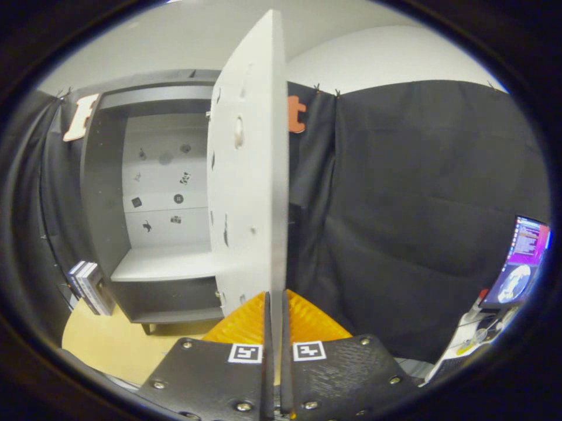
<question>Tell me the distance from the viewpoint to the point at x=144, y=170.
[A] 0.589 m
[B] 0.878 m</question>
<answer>[A] 0.589 m</answer>
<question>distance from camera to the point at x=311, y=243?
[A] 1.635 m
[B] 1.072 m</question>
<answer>[B] 1.072 m</answer>
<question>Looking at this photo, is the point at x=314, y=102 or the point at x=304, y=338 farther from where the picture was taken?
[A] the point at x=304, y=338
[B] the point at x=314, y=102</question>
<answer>[B] the point at x=314, y=102</answer>
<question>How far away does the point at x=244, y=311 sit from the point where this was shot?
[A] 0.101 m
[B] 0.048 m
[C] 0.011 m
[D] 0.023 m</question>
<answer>[A] 0.101 m</answer>
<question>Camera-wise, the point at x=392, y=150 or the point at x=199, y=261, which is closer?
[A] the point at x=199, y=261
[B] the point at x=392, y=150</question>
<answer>[A] the point at x=199, y=261</answer>
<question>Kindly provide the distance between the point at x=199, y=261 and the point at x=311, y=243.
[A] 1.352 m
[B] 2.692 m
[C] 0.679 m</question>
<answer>[C] 0.679 m</answer>
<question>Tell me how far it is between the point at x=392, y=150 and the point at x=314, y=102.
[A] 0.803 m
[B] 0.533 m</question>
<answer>[B] 0.533 m</answer>
